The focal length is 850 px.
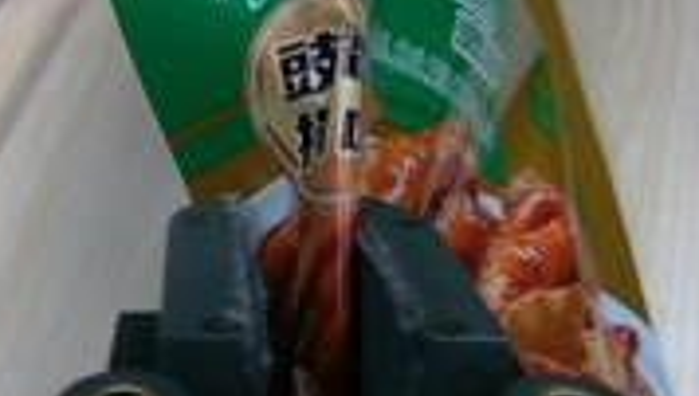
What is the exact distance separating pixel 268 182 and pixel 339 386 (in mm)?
35

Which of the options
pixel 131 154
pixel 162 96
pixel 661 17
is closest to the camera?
pixel 162 96

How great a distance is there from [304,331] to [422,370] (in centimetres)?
2.5

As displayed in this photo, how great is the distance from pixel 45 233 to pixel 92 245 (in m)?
0.014

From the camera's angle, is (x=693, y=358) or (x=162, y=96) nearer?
(x=162, y=96)

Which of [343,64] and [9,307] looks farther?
[9,307]

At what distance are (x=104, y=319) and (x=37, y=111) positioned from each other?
0.080 meters

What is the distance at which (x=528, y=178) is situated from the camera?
156mm

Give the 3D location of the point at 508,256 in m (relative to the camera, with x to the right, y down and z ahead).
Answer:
(0.024, 0.009, 0.140)

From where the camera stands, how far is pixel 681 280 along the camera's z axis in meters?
0.225

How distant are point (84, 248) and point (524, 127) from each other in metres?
0.122

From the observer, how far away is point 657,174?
24.7cm

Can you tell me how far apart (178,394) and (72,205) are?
174mm

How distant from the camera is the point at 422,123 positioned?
0.137 metres

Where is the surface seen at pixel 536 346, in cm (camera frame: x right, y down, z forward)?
(2.7, 2.2, 13.0)

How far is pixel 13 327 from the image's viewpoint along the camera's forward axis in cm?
20.7

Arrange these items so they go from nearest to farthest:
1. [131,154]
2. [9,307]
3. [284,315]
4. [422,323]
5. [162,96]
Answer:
1. [422,323]
2. [284,315]
3. [162,96]
4. [9,307]
5. [131,154]

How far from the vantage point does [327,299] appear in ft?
0.325

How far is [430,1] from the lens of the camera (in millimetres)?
146

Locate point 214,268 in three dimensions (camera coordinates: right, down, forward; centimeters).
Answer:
(-1.5, 0.8, 8.9)

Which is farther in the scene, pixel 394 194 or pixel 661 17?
pixel 661 17

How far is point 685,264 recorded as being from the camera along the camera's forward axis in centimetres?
22.8

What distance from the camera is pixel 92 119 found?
0.252 meters
